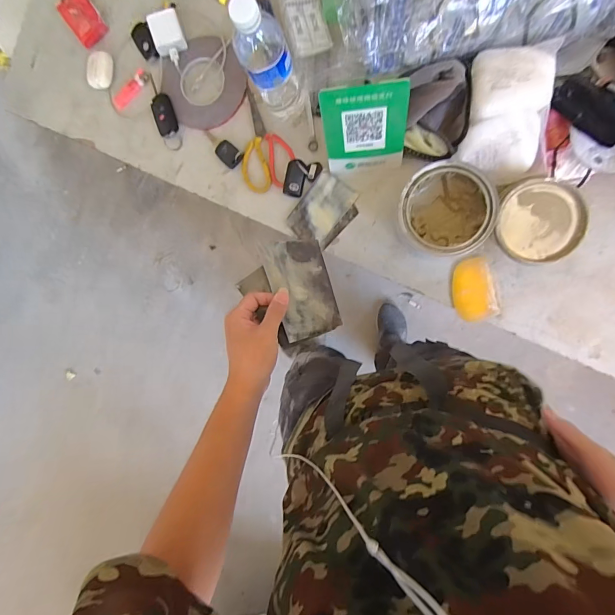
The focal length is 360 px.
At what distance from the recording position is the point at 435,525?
0.868 ft

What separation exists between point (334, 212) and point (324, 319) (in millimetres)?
217

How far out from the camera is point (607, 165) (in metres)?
0.51

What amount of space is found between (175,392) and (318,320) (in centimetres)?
114.3

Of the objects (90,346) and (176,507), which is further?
(90,346)

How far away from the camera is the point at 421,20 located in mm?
459

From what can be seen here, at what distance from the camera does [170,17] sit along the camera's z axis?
1.974ft

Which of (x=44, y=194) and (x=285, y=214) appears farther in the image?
(x=44, y=194)

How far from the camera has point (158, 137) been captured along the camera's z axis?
0.64m

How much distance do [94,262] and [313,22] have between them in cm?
119.3

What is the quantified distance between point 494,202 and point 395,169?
0.16 metres

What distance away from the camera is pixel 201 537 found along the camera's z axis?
36.6 cm

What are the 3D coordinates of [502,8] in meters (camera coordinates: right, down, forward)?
(0.245, -0.375, 0.452)

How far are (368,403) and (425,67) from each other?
18.71 inches

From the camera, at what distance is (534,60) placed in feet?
1.57

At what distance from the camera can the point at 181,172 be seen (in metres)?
0.64

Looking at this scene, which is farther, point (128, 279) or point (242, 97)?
point (128, 279)

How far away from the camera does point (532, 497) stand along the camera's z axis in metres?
0.27

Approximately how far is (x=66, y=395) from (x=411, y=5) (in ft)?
5.33

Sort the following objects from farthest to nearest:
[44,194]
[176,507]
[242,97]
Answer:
[44,194]
[242,97]
[176,507]

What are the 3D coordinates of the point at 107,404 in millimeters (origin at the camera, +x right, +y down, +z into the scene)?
(-782, 380, 1432)

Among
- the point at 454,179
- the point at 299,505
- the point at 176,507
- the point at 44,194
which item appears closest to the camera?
the point at 176,507

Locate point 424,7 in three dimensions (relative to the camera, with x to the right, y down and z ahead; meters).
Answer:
(0.147, -0.375, 0.451)
